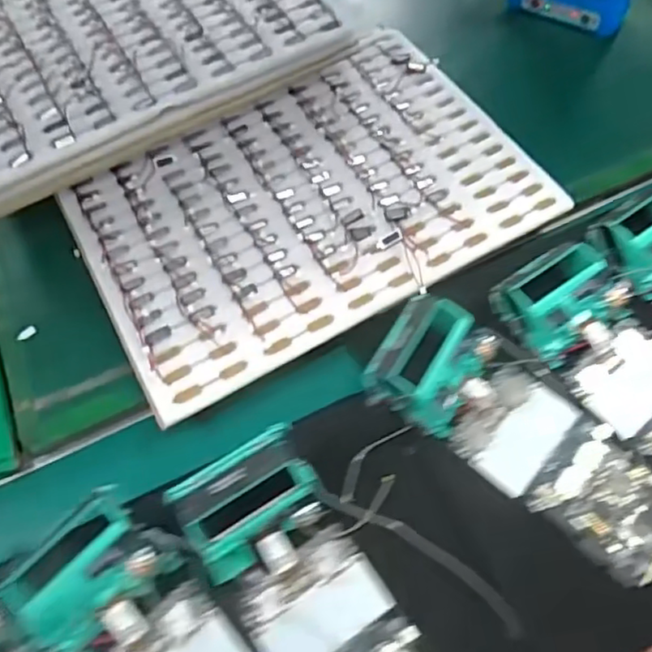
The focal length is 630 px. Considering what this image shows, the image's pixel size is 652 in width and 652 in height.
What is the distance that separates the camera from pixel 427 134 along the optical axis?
0.478m

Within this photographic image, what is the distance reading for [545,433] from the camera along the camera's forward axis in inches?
15.10

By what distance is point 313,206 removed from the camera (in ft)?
1.484

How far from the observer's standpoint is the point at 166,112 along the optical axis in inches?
17.76

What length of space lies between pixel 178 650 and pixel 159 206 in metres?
0.286

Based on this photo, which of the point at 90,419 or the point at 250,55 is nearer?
the point at 90,419

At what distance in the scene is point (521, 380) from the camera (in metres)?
0.400

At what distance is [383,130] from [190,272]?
7.36 inches

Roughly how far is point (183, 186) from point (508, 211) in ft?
0.780

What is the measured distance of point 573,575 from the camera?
0.349 meters

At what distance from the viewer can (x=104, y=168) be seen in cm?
47.9

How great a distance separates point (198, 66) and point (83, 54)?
3.45 inches

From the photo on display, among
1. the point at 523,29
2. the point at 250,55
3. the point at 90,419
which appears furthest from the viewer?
the point at 523,29

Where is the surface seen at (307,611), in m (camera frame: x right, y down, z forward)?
(-0.010, 0.153, 0.349)

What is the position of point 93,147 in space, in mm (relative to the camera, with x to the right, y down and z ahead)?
(-160, -123, 438)

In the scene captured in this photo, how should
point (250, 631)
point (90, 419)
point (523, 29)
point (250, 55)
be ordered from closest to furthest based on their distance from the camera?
1. point (250, 631)
2. point (90, 419)
3. point (250, 55)
4. point (523, 29)

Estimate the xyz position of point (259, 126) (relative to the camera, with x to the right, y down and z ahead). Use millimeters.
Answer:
(-52, -157, 493)

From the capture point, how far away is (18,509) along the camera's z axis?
1.329ft

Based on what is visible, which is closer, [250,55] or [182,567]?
[182,567]

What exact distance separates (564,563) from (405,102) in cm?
34.9

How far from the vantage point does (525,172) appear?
45.9 centimetres

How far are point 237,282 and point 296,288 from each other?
1.59 inches

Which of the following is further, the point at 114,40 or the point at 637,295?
the point at 114,40
